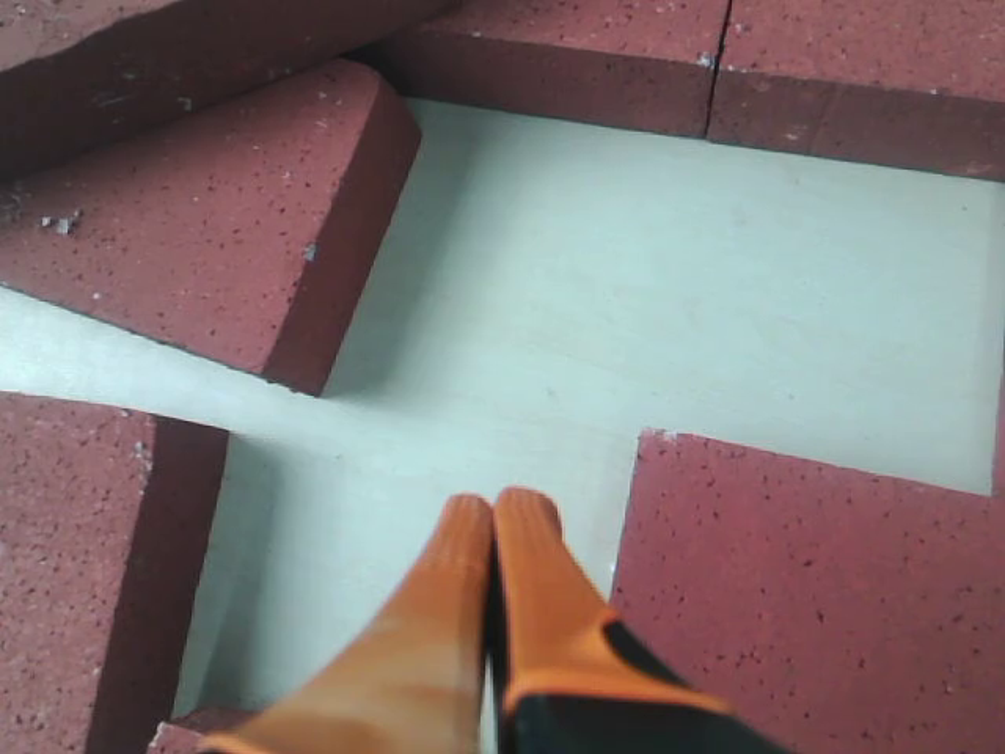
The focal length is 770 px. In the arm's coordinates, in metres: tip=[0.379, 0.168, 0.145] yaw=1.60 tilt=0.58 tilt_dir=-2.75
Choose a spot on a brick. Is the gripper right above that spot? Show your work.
Brick: pixel (825, 596)
Where the gripper would land: (591, 514)
Offset right in the picture ≈ 0.067 m
Offset up in the picture ≈ -0.019 m
Picture right, in the arm's axes = (cos(yaw), sin(yaw)) = (cos(1.60), sin(1.60)) = (-0.029, 1.000)
Picture up, in the arm's axes = (-sin(yaw), cos(yaw)) = (-1.000, -0.029)
Move = offset right × picture right + offset up × picture up = 0.067 × (-0.029, 1.000) + (-0.019) × (-1.000, -0.029) = (0.017, 0.068) m
New position = tip + move = (0.379, 0.168) + (0.017, 0.068) = (0.396, 0.236) m
Length of the move = √(0.017² + 0.068²) = 0.070 m
Lined up (within 0.02 m)? 0.070 ≥ 0.02, so no
